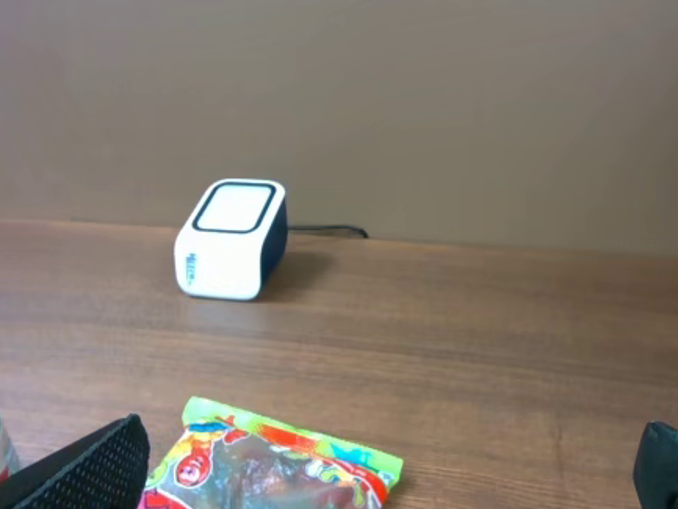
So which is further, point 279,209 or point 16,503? Point 279,209
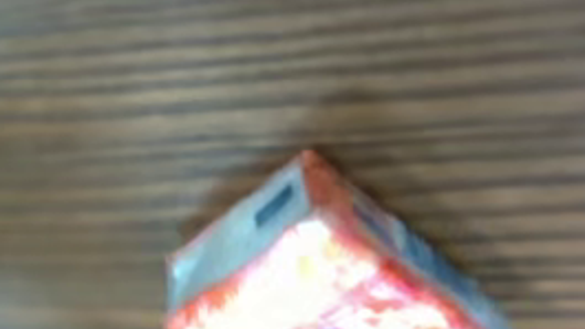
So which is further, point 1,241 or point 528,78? Point 1,241
